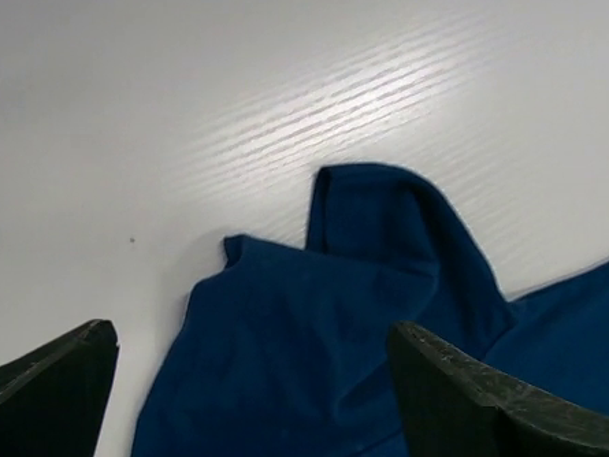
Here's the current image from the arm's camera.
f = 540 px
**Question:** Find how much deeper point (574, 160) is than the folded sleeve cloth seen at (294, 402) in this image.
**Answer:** Approx. 62 mm.

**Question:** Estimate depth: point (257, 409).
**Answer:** Approx. 221 mm.

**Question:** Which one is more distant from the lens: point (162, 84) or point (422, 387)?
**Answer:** Point (162, 84).

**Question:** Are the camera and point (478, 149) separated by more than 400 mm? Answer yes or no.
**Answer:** No.

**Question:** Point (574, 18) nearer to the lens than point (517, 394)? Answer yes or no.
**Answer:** No.

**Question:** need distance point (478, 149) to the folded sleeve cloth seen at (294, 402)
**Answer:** Approx. 151 mm.

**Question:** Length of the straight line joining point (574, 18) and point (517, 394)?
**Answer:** Approx. 261 mm.

